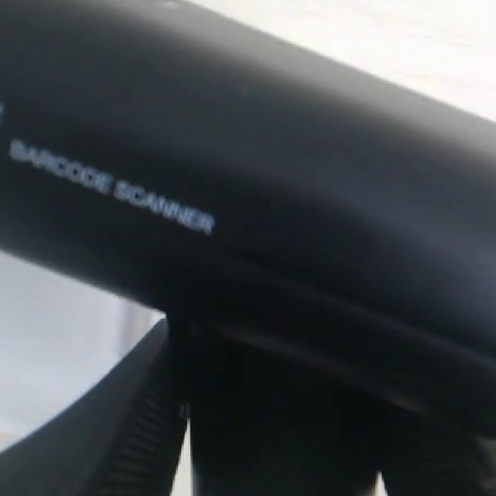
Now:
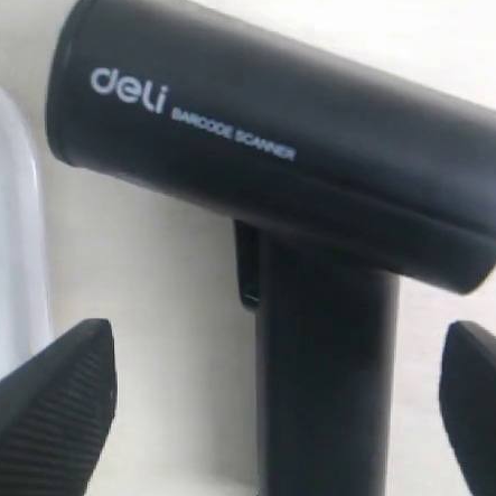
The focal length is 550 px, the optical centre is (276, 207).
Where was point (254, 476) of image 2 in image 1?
hidden
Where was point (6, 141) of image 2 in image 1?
hidden
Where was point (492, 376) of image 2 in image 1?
on the gripper
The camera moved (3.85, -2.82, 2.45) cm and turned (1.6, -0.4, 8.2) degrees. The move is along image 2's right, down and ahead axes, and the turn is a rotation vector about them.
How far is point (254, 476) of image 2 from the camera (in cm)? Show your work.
In image 1: hidden, so can't triangulate
Depth ~ 19.1 cm
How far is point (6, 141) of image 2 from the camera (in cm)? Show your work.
In image 1: hidden, so can't triangulate
Depth ~ 18.0 cm
